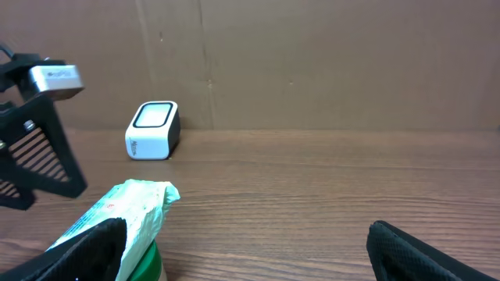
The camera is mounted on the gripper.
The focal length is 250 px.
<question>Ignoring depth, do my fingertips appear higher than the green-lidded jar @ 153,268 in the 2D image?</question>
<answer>Yes.</answer>
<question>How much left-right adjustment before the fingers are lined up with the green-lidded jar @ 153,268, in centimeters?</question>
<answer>Left 7.8 cm.</answer>
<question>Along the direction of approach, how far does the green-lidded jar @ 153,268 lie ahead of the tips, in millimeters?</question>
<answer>72 mm.</answer>
